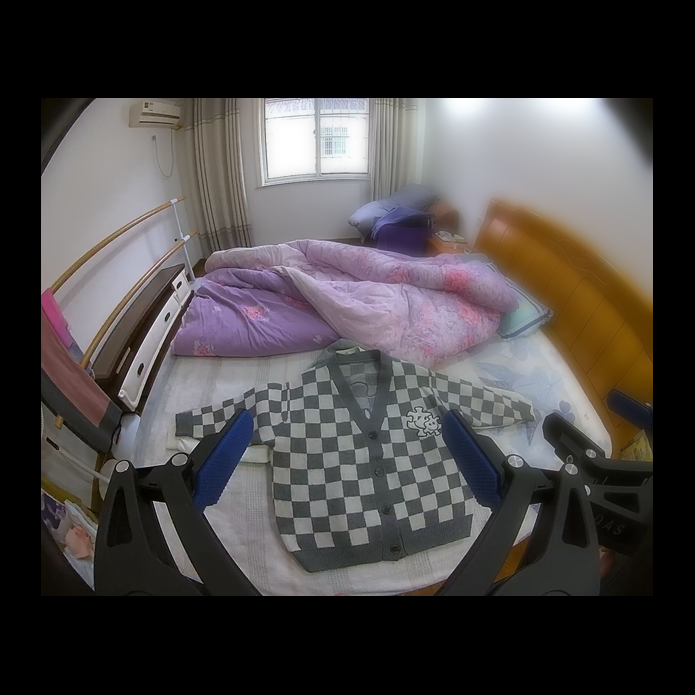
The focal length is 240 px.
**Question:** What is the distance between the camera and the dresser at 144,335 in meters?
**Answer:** 1.247m

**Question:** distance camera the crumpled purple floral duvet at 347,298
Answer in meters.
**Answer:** 0.940m

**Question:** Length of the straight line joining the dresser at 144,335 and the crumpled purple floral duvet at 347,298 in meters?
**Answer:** 1.506m

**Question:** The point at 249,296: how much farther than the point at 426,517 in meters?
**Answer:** 0.565m

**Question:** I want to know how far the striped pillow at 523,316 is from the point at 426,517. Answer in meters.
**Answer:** 1.082m

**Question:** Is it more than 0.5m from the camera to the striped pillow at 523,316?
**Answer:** yes

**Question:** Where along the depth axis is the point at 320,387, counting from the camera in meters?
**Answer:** 0.763m

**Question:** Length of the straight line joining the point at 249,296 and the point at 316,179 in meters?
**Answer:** 2.228m

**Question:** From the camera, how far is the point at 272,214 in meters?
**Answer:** 2.529m

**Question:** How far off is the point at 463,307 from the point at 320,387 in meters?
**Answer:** 0.666m

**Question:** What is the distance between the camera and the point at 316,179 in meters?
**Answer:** 2.333m

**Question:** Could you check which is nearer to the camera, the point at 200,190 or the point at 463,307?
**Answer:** the point at 463,307

